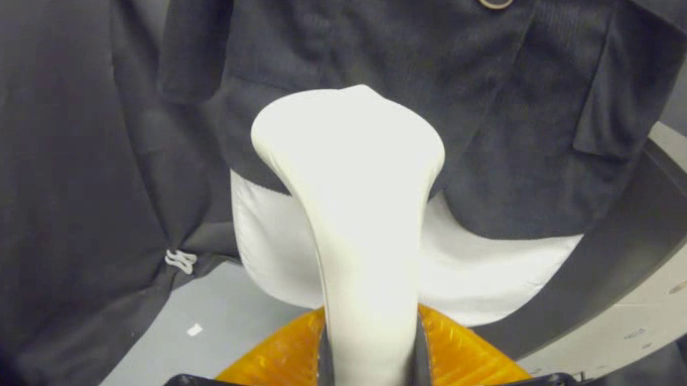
Prompt: Can you see the dark charcoal button-front corduroy jacket? Answer yes or no.
Response: Yes.

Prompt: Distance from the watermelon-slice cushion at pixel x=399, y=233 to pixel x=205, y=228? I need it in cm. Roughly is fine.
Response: I can't see the watermelon-slice cushion here.

Prompt: How far into the scene is pixel x=322, y=4, counting from the camera? I need it in cm. Roughly is fine.
Response: ~16 cm.

